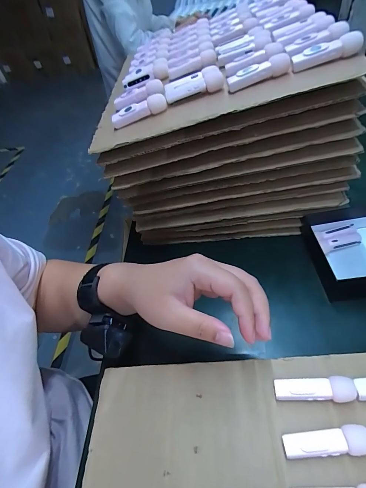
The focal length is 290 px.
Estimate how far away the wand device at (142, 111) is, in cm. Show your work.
Opposite edges: (111, 121), (166, 100)
Physical span ~ 6.7 cm
Span in pixels = sqrt((166 - 111)**2 + (121 - 100)**2) = 59 px
Distance = focal length * physical span / span in pixels = 290 * 6.7 / 59 = 32.9 cm
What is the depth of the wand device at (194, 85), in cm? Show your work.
Opposite edges: (165, 95), (223, 75)
Physical span ~ 7.0 cm
Span in pixels = sqrt((223 - 165)**2 + (95 - 75)**2) = 61 px
Distance = focal length * physical span / span in pixels = 290 * 7.0 / 61 = 33.3 cm
